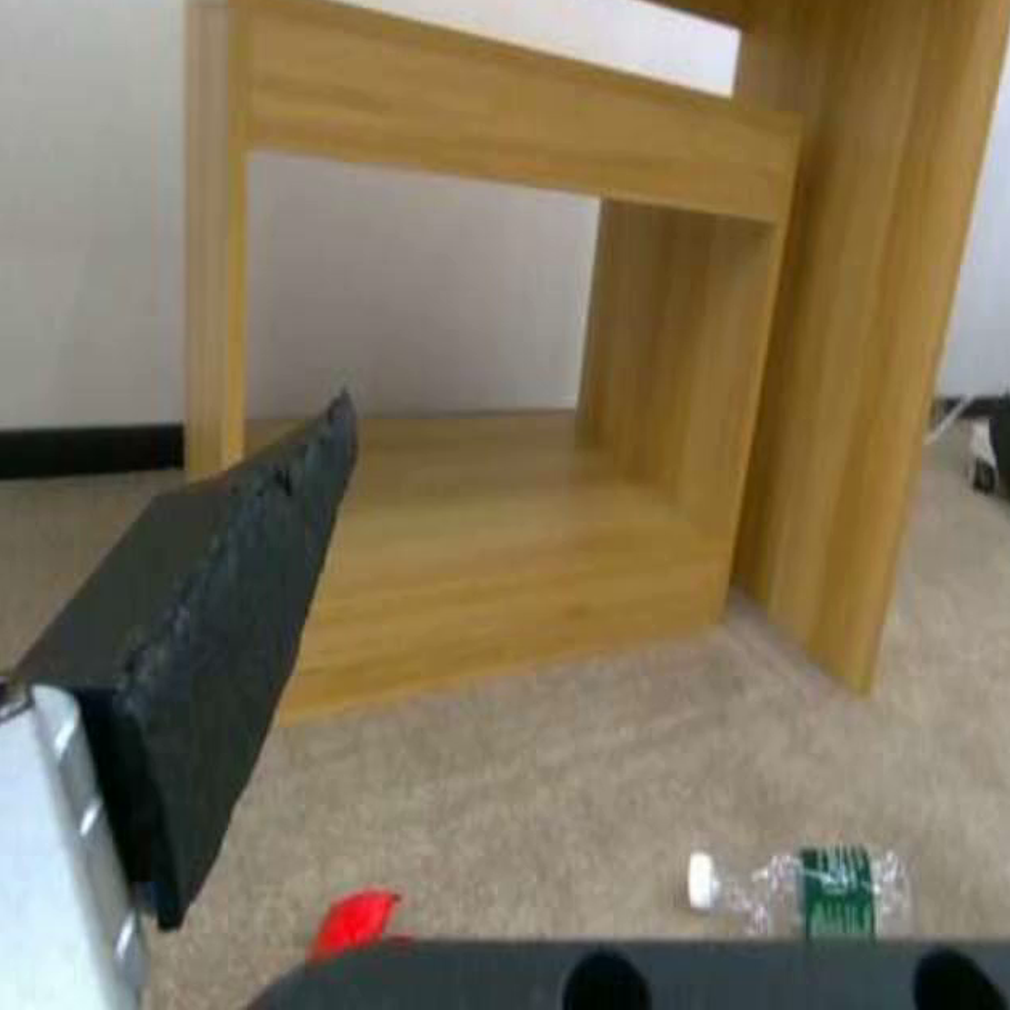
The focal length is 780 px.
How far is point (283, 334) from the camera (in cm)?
110.4
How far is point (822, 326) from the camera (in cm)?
92.4
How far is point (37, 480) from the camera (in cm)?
99.3
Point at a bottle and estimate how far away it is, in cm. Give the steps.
Position in the image: (824, 891)
Edge pixels: (689, 891), (909, 891)
Span in pixels = 909 - 689 = 220 px
True span: about 17.0 cm
Distance from the camera = focal length * true span / span in pixels = 780 * 17.0 / 220 = 60.3 cm
